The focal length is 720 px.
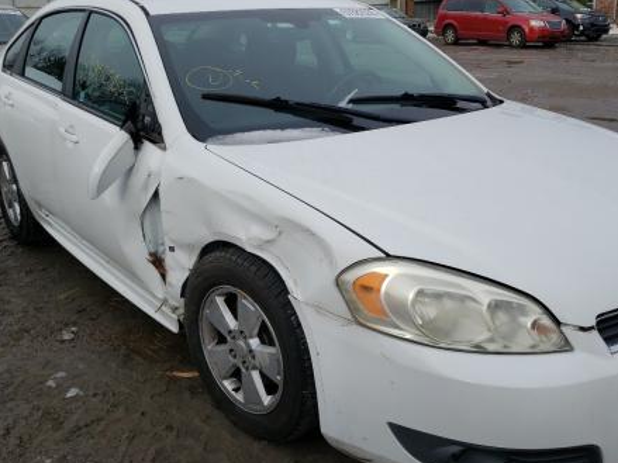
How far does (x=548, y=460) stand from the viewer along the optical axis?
1935mm

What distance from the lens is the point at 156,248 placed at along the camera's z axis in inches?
117

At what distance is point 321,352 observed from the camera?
2.16m

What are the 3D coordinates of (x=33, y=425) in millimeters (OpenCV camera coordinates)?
(-1076, 760, 2906)

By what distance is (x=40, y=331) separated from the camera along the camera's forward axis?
3686mm

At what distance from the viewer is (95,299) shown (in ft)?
13.2

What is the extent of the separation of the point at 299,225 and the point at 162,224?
85 centimetres

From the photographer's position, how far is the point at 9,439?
2828mm

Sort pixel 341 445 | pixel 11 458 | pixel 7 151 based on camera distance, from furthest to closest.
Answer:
pixel 7 151, pixel 11 458, pixel 341 445

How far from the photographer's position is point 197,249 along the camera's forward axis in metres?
2.69

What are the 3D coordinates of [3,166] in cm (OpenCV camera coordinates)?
(-195, -42, 475)

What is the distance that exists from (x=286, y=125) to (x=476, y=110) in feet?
3.25

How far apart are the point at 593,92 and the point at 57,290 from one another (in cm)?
1026

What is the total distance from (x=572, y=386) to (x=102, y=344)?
7.76ft

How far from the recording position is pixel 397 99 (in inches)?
127

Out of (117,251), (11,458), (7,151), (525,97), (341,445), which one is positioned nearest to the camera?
(341,445)

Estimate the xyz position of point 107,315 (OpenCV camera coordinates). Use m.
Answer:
(-1.04, 0.44, 3.81)

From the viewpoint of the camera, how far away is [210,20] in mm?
3295

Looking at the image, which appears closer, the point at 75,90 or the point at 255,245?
the point at 255,245

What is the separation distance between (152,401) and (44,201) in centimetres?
158

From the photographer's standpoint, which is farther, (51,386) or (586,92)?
(586,92)

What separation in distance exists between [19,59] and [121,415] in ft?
8.65

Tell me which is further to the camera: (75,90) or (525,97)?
(525,97)
